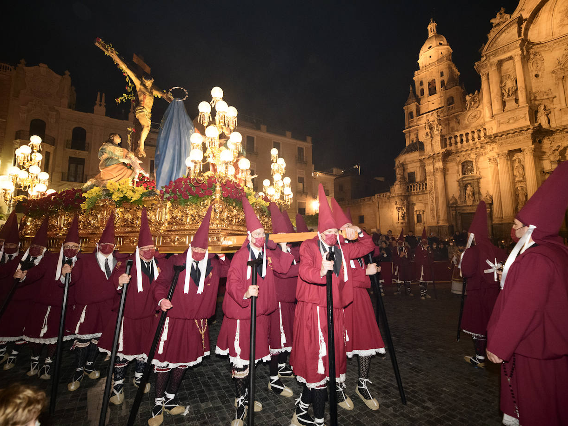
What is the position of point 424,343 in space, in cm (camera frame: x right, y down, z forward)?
(305, 286, 599)

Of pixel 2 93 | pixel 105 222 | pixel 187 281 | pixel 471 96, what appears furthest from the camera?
pixel 471 96

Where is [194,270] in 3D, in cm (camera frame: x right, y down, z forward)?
(-127, 81, 373)

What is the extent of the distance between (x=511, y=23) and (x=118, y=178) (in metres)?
32.3

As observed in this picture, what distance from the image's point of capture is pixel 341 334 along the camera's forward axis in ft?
11.1

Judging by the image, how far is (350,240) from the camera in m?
4.63

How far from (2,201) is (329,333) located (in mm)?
29173

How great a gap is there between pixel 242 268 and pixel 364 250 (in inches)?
70.7

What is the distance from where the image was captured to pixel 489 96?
81.8ft

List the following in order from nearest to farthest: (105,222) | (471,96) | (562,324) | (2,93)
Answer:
1. (562,324)
2. (105,222)
3. (2,93)
4. (471,96)

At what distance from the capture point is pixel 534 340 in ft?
7.87

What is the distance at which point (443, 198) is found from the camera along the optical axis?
2662 centimetres

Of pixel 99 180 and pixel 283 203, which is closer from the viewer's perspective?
pixel 99 180

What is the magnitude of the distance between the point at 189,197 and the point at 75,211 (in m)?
3.59

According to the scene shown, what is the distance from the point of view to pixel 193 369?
479 cm

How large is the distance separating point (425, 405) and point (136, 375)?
4.22 m

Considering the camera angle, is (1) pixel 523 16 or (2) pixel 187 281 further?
(1) pixel 523 16

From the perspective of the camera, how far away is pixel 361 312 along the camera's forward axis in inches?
160

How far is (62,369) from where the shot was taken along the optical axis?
4619mm

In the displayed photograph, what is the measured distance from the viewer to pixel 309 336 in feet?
10.7

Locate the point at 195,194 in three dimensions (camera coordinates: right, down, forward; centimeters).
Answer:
(-190, -40, 564)

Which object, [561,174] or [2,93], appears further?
[2,93]

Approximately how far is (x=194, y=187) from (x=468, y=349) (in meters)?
6.58
